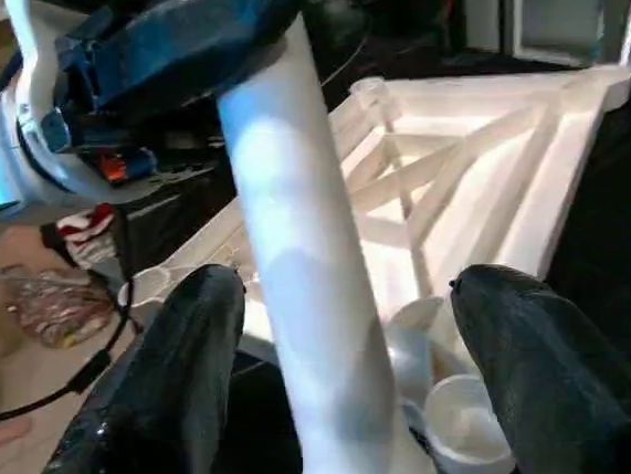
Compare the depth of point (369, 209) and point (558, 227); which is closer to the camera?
Point (558, 227).

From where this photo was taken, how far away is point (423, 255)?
About 35.4cm.

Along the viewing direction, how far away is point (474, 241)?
About 35.0cm.

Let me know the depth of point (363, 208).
About 42.5cm.

